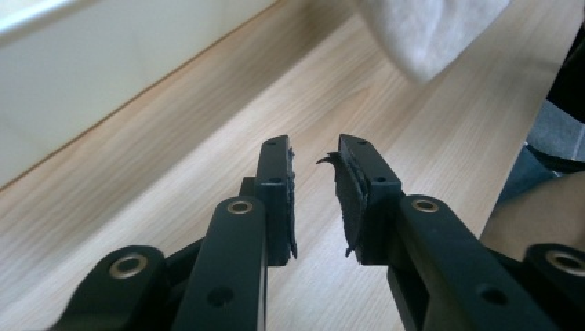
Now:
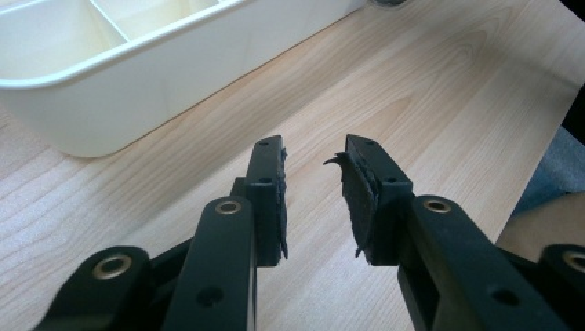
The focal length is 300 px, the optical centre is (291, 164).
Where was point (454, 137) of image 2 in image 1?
[422, 131]
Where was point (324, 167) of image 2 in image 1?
hidden
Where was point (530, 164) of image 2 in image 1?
[511, 152]
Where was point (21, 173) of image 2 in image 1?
out of view
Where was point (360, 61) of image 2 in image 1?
[306, 53]
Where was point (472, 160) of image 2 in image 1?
[444, 157]
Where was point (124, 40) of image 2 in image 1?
out of view
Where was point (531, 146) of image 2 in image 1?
[511, 131]
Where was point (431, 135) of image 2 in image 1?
[394, 134]
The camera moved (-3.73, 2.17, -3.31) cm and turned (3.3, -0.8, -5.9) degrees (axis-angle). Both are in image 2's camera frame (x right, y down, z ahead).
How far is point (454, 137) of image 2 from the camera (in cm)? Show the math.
Match in image 1: (422, 131)
Lens distortion: small
With the camera's turn undone = (422, 131) rotated by (-3.3, 0.8, 5.9) degrees = (428, 162)
Shift in x = 428 − 454 = -26 px
Pixels from centre = 428 − 291 = 137 px
Depth = (focal length × move right − pixels from centre × move ahead) ÷ shift = (300 × (-3.73) − 137 × (-3.31)) ÷ (-26) = (-1119 − (-453.47)) ÷ (-26) = -665.53 ÷ (-26) = 25.6 cm
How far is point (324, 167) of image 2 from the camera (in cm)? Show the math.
Match in image 1: hidden, so can't triangulate
Depth by eye ≈ 20.3 cm
